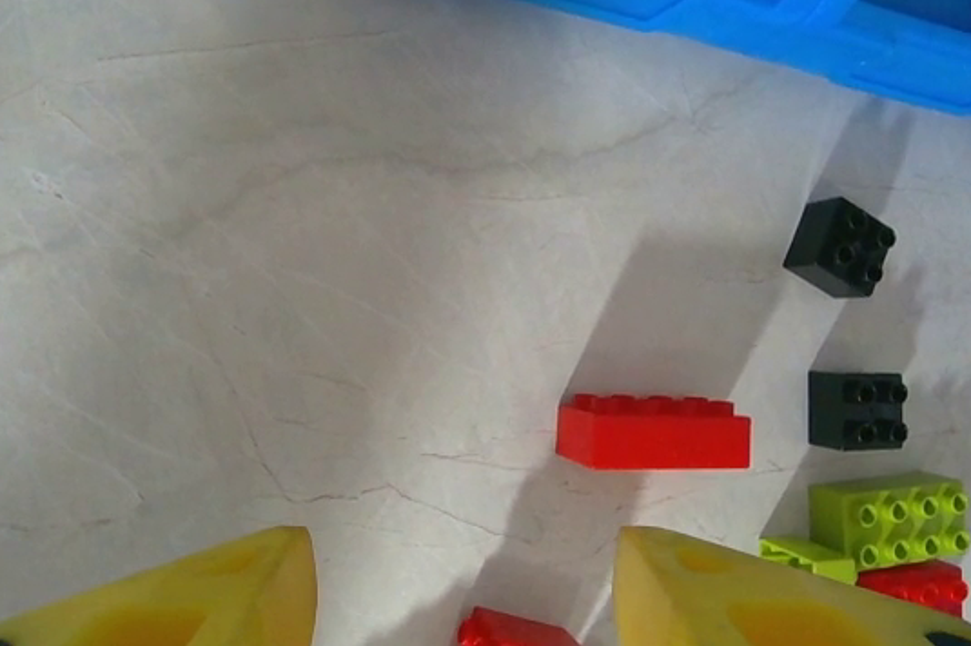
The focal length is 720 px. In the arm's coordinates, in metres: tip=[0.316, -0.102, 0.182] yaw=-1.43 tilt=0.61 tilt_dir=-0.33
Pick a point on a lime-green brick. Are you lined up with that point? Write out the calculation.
Lime-green brick: pixel (897, 519)
Going straight down, the gripper lands at: (319, 435)
Offset right in the image ≈ 0.229 m
Offset up in the image ≈ -0.040 m
Image right, in the arm's axes = (cos(yaw), sin(yaw)) = (cos(-1.43), sin(-1.43)) = (0.140, -0.990)
Image up, in the arm's axes = (-sin(yaw), cos(yaw)) = (0.990, 0.140)
Move = offset right × image right + offset up × image up = 0.229 × (0.140, -0.990) + (-0.040) × (0.990, 0.140) = (-0.008, -0.232) m
Goal = tip + move = (0.316, -0.102) + (-0.008, -0.232) = (0.308, -0.334) m
Length of the move = √((-0.008)² + (-0.232)²) = 0.232 m
Lined up (within 0.02 m)? 0.232 ≥ 0.02, so no
